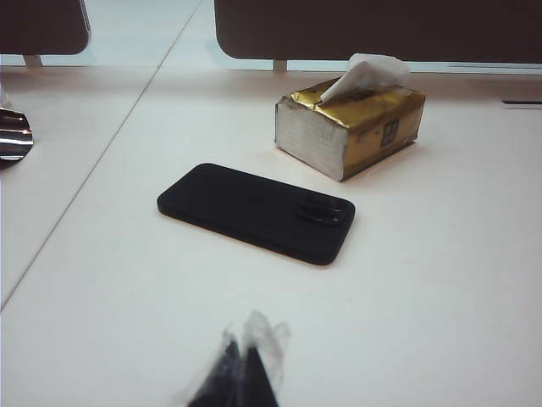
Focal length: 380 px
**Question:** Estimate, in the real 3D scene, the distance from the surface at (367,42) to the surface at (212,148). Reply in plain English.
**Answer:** 34.2 cm or so.

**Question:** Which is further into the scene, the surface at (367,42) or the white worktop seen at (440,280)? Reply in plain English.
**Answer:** It's the surface at (367,42).

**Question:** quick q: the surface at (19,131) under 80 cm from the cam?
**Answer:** yes

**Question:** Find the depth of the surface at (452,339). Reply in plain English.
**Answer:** Approximately 23.9 cm.

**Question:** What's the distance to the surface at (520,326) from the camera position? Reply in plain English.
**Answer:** Estimated at 24.7 cm.

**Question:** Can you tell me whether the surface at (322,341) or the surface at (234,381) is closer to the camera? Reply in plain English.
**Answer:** I'd say the surface at (234,381).

